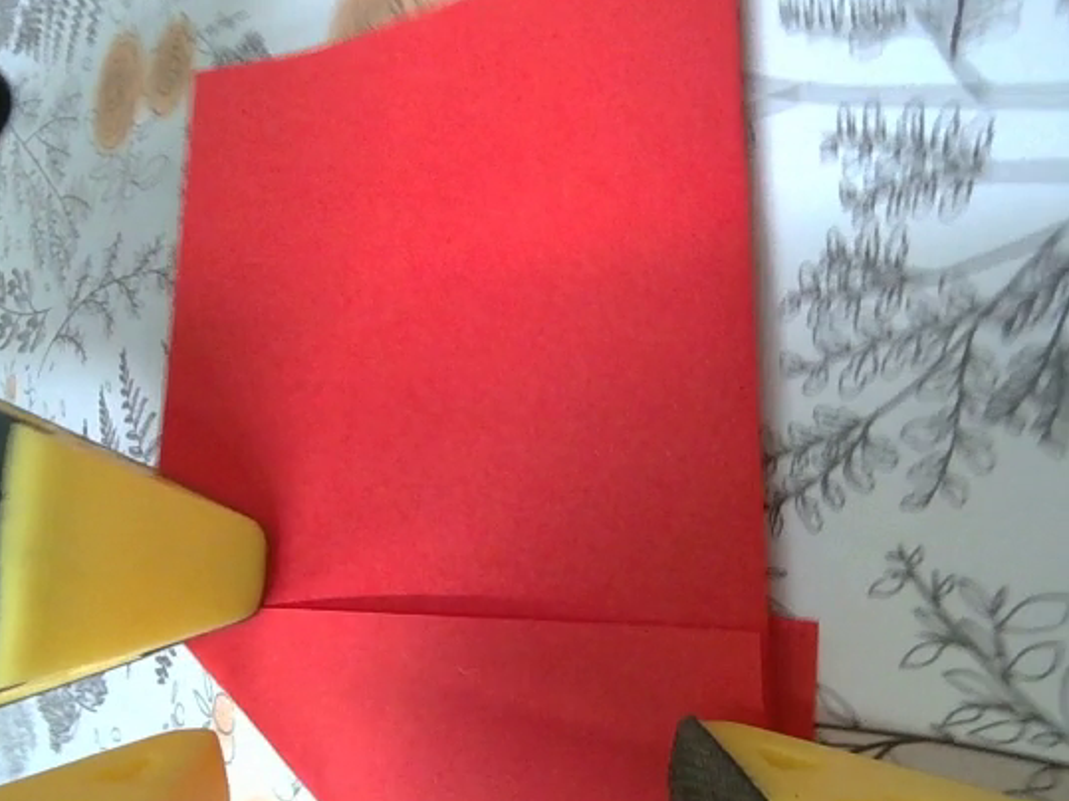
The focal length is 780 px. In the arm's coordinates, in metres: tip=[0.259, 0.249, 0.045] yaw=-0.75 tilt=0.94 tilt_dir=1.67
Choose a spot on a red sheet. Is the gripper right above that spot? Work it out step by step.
Red sheet: at (463, 357)
Spot straight below the gripper: (556, 732)
Error right in the picture: about -0.014 m
Error up in the picture: about 0.056 m
Picture right, in the arm's axes = (cos(yaw), sin(yaw)) = (cos(-0.75), sin(-0.75)) = (0.732, -0.682)
Picture up, in the arm's axes = (-sin(yaw), cos(yaw)) = (0.682, 0.732)
Move = error right * picture right + error up * picture up = -0.014 * (0.732, -0.682) + 0.056 * (0.682, 0.732) = (0.028, 0.051) m
New position = tip + move = (0.259, 0.249) + (0.028, 0.051) = (0.287, 0.300) m
Distance to move = sqrt(0.028^2 + 0.051^2) = 0.058 m
Lined up (within 0.02 m)? 0.058 >= 0.02, so no
